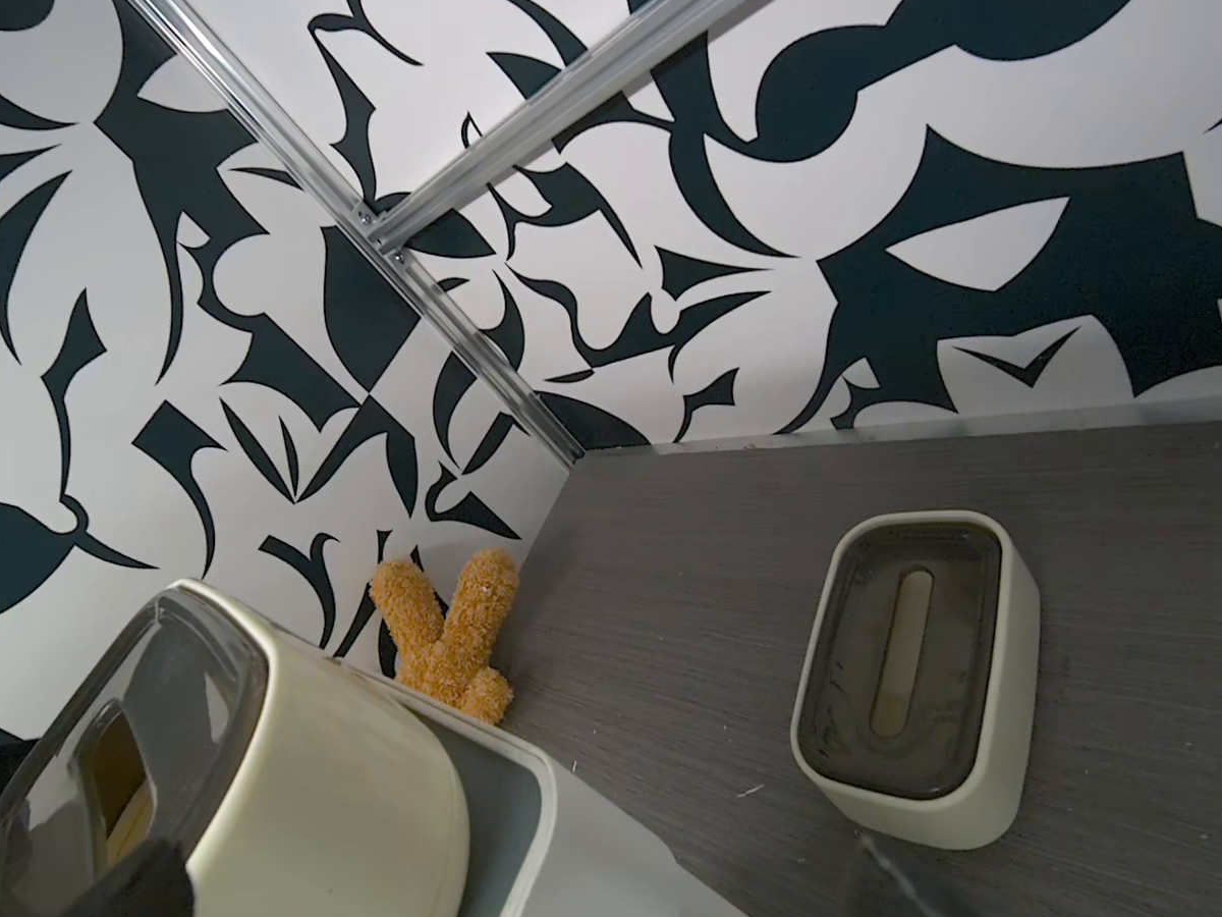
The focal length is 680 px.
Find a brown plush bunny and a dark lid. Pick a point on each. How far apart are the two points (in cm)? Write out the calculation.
Brown plush bunny: pixel (442, 648), depth ~ 79.2 cm
Dark lid: pixel (897, 669), depth ~ 44.8 cm
Offset in the image plane ~ 34.7 cm
Depth offset = 79.2 - 44.8 = 34.4 cm
Straight-line distance = sqrt(offset in the image plane**2 + depth offset**2) = sqrt(34.7**2 + 34.4**2) = 48.9 cm
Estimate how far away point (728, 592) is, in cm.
67.9
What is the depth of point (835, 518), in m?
0.644
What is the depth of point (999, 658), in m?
0.402
